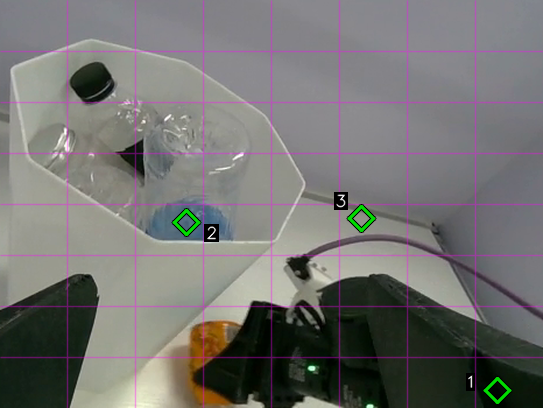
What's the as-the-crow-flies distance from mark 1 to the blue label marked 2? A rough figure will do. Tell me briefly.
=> About 27 centimeters.
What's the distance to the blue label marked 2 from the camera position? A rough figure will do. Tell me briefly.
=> The blue label marked 2 sits about 33 centimeters away.
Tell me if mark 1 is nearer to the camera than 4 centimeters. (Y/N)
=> N
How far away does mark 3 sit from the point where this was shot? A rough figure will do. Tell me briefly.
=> Roughly 94 centimeters from the viewpoint.
